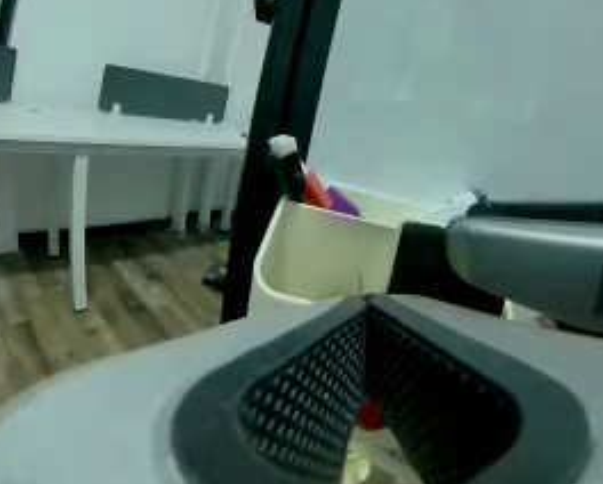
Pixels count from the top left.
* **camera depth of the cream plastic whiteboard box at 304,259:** 19.7 cm
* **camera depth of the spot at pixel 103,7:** 143.0 cm
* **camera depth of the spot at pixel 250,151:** 21.6 cm
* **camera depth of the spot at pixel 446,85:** 19.2 cm
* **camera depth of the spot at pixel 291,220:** 18.8 cm
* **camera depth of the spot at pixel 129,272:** 184.6 cm
